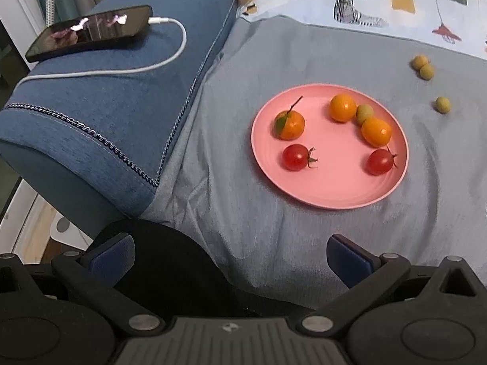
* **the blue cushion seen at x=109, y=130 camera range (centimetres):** 25.4
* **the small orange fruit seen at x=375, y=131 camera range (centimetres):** 34.0
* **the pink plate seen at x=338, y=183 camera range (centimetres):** 32.9
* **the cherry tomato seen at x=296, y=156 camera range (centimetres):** 33.2
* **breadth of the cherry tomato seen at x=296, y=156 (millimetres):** 34
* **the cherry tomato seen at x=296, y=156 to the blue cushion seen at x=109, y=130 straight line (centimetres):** 20.3
